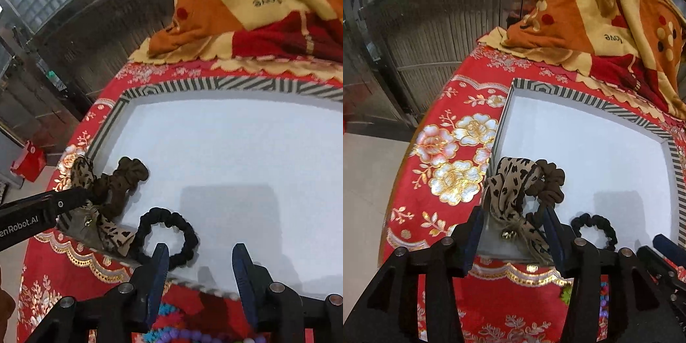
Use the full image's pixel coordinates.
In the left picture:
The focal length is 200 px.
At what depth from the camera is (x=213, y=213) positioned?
0.598ft

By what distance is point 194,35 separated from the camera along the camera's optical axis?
1.132ft

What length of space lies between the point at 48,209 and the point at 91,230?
11.0 cm

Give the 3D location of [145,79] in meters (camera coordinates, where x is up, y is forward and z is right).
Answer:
(0.185, 0.373, -0.055)

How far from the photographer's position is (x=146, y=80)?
37.1 cm

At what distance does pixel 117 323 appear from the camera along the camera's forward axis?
1.93 inches

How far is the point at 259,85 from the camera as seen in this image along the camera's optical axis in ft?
0.697

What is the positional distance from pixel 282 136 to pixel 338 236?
119mm

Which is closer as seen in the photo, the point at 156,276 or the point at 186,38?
the point at 156,276

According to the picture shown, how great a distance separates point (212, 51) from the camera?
0.317 m

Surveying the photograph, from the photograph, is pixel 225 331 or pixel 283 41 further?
pixel 283 41

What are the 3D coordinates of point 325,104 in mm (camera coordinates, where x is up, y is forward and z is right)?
(91, 185, 183)

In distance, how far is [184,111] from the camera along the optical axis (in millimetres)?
269

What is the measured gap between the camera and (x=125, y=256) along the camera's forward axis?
17.2 cm

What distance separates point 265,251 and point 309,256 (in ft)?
0.132

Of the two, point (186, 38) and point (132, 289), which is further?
point (186, 38)

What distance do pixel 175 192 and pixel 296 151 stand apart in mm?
135
